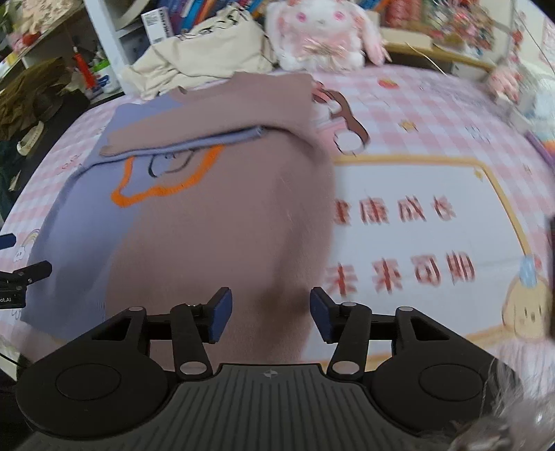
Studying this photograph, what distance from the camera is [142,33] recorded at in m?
0.52

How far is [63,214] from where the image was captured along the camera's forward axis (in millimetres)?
283

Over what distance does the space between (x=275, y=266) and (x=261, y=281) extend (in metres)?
0.01

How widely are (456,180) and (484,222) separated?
0.194 ft

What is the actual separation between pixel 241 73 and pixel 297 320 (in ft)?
1.31

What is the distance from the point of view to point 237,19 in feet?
1.33

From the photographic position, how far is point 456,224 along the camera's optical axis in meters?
0.20

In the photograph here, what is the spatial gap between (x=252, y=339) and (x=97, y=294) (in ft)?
0.47

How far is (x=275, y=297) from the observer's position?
0.590 ft

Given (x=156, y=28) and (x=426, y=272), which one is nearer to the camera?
(x=426, y=272)

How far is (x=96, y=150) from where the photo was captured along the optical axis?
13.49 inches

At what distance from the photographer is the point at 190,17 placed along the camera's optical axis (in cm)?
42.8

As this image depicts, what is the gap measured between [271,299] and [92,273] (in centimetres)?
18.4

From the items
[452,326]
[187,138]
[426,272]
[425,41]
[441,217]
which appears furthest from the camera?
[425,41]

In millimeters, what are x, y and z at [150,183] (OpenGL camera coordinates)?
(-136, 55, -274)

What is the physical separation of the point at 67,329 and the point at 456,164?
0.46 m

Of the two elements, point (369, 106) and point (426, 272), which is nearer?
point (426, 272)

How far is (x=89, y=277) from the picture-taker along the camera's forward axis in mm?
214

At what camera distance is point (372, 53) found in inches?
14.41

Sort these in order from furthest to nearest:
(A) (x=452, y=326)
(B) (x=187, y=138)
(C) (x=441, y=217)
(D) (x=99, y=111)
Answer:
(D) (x=99, y=111) > (B) (x=187, y=138) > (C) (x=441, y=217) > (A) (x=452, y=326)

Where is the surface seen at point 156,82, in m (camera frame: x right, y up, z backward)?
(-0.231, 0.308, -0.438)

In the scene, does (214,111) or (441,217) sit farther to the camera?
(214,111)

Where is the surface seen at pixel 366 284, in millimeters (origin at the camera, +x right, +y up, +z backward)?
(74, -40, -184)
